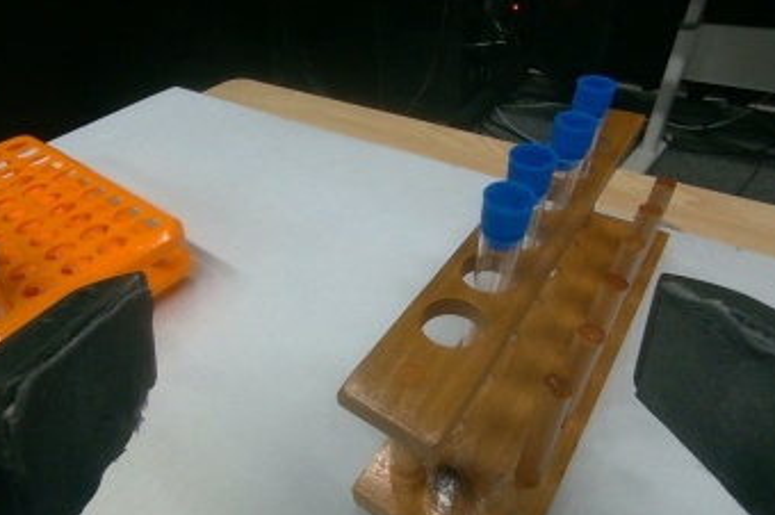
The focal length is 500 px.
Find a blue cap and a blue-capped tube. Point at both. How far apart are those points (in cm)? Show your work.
Blue cap: pixel (534, 160), depth ≈ 17.9 cm
Blue-capped tube: pixel (507, 197), depth ≈ 16.1 cm
Difference in the image plane ≈ 2.2 cm
Depth difference = 17.9 - 16.1 = 1.8 cm
Total distance = √(difference in the image plane² + depth difference²) = √(2.2² + 1.8²) = 2.8 cm
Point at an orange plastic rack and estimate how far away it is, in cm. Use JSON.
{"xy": [76, 233], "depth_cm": 30.2}
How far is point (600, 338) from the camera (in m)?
0.175
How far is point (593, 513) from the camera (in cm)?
19.9
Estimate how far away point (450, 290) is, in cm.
18.3
